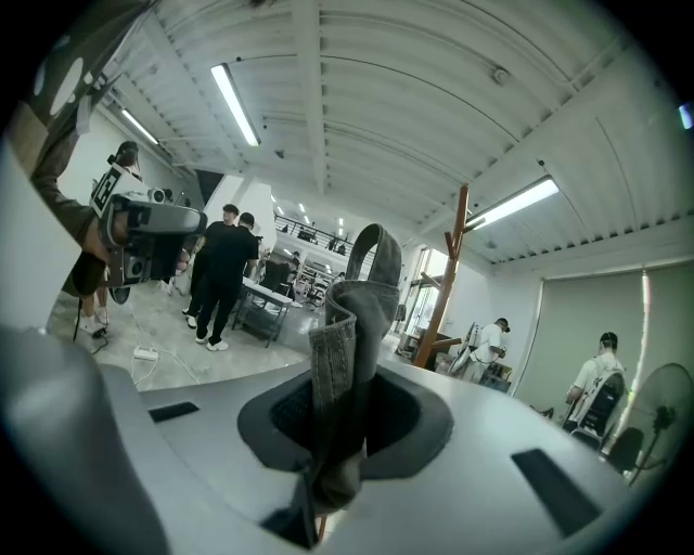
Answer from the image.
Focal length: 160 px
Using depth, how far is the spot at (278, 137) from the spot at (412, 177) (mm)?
2036 mm or so.
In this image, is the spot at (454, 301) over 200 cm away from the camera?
Yes.
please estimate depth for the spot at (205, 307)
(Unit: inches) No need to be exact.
I'd estimate 62 in.
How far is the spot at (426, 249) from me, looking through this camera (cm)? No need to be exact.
Estimated at 658 cm.
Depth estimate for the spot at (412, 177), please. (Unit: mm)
It's 1890 mm away.
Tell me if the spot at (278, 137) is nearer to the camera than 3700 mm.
Yes.
